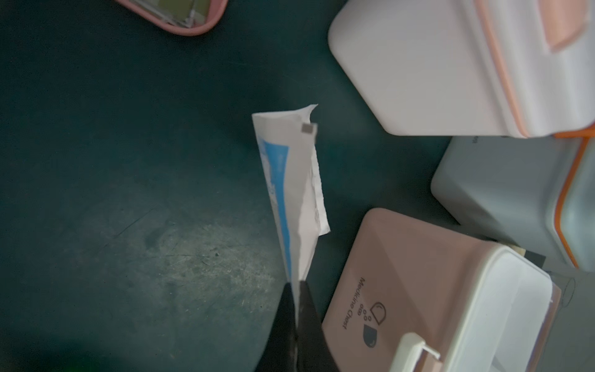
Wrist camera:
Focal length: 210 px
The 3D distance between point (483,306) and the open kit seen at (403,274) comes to 5.7 cm.
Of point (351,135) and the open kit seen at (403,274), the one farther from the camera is point (351,135).
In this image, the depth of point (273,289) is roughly 22.7 cm.
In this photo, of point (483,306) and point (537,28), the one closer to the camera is point (537,28).
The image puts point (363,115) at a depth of 24.4 cm.
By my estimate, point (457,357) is 14.6 cm from the camera.
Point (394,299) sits 19.3 cm from the camera.
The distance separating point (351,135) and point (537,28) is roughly 15.0 cm.
